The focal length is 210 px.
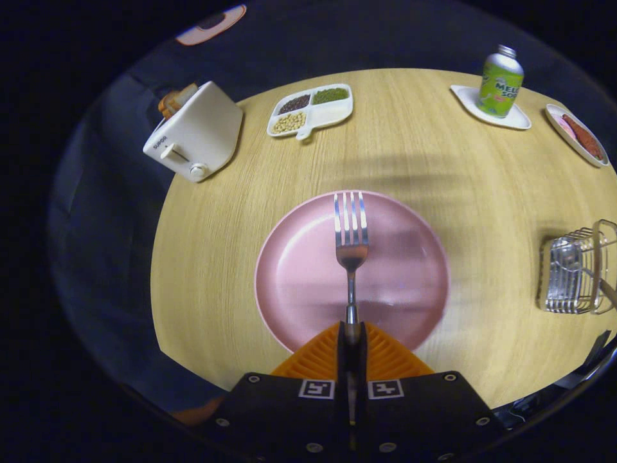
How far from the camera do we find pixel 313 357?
0.091 meters

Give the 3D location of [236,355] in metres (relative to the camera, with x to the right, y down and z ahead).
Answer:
(-0.124, 0.210, 0.255)

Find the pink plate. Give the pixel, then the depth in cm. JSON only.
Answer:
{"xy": [297, 282], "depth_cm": 23.5}

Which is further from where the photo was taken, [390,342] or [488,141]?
[488,141]

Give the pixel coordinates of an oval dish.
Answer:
[577,134]

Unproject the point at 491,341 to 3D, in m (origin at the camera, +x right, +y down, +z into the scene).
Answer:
(0.192, 0.141, 0.132)

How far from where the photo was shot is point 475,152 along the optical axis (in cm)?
20.0

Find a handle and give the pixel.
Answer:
(614, 299)

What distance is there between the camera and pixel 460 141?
21.3 cm

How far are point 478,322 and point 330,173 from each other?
11.03 inches

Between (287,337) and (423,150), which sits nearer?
(287,337)

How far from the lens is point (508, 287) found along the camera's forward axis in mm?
143

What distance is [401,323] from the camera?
0.179 m

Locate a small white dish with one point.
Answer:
(513, 119)

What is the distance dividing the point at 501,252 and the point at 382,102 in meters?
0.330

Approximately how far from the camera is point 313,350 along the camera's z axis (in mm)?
99

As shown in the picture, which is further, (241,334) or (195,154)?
(195,154)

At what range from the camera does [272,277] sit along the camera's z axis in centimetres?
23.9

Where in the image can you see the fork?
(351, 238)

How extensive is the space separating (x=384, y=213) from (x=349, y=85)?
35.9cm

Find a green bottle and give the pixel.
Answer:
(501, 83)

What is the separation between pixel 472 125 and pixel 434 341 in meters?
0.352

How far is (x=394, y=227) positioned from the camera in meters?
0.208
